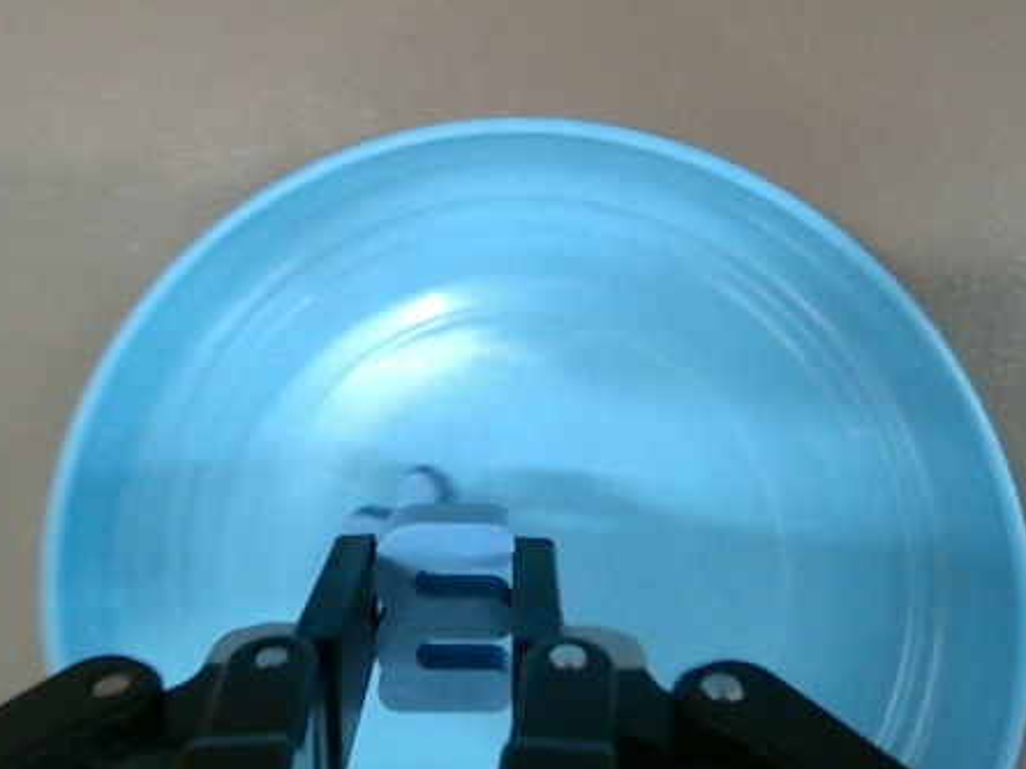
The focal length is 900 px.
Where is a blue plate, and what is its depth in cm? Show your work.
Pixel: (585, 319)
Edges: (105, 359), (1020, 509)
Span in the image = √((1020 − 105)² + (509 − 359)²) = 927 px
Physical span ≈ 18.3 cm
Depth = focal length × physical span ÷ span in the image = 900 × 18.3 ÷ 927 = 17.8 cm
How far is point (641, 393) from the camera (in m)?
0.192
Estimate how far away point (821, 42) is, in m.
0.195
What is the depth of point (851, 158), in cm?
19.5
